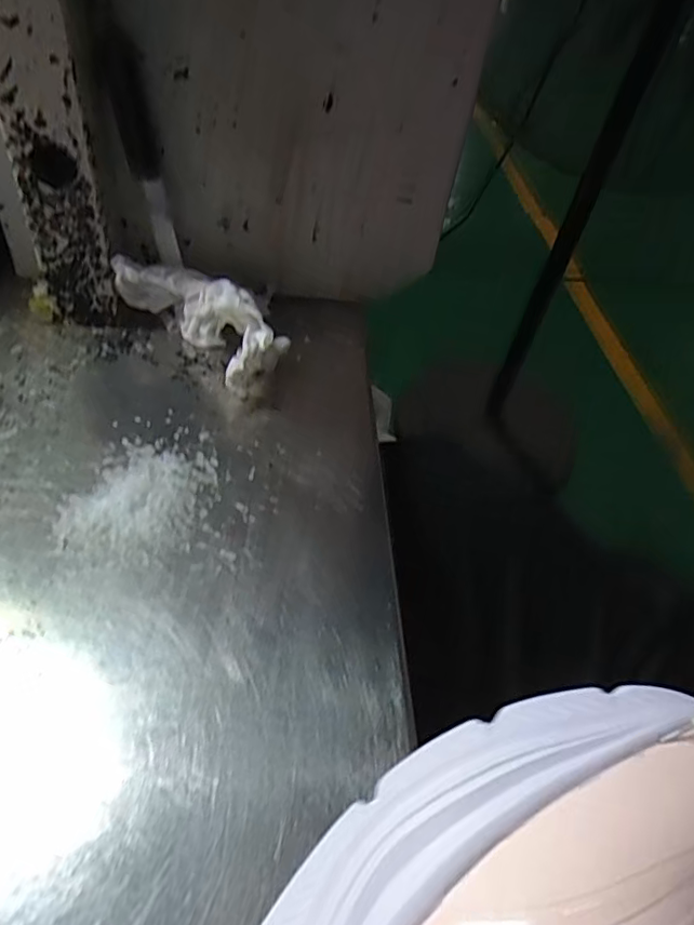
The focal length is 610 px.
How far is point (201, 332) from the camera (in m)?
0.334
